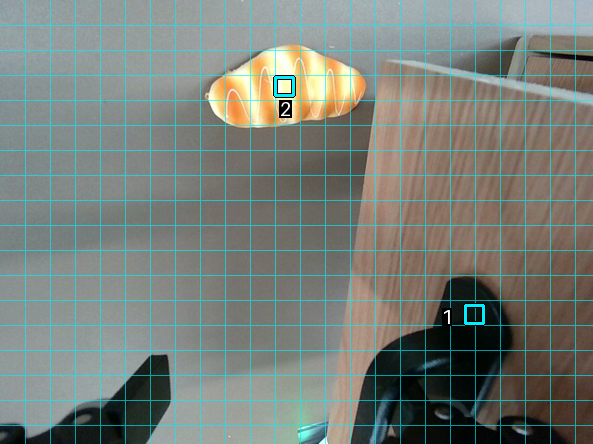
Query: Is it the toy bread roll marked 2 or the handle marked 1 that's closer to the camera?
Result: Going with the handle.
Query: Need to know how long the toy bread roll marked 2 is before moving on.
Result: That's around 13.4 cm.
